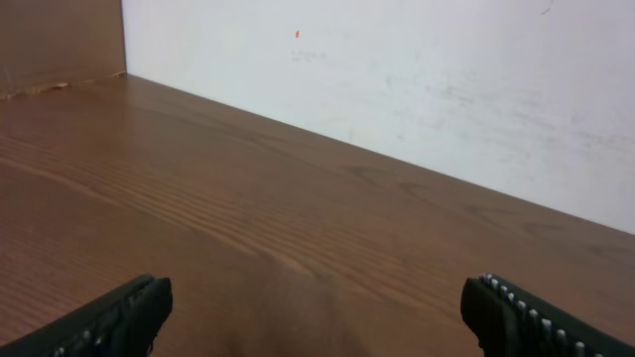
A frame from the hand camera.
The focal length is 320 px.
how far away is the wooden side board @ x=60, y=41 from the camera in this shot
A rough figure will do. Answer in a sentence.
In this image, the depth of the wooden side board @ x=60, y=41 is roughly 21 in.
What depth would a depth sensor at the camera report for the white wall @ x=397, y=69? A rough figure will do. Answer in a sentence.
The white wall @ x=397, y=69 has a depth from the camera of 22 in.
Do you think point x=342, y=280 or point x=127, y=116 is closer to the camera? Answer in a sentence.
For point x=342, y=280 versus point x=127, y=116, closer to the camera is point x=342, y=280.
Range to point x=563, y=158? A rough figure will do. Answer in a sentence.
The estimated depth of point x=563, y=158 from the camera is 22 in.
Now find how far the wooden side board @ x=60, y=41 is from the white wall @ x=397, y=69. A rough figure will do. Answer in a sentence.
A straight line from the white wall @ x=397, y=69 to the wooden side board @ x=60, y=41 would be 22 in long.
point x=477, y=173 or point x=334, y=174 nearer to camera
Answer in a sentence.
Of point x=477, y=173 and point x=334, y=174, the shallower in depth is point x=334, y=174.
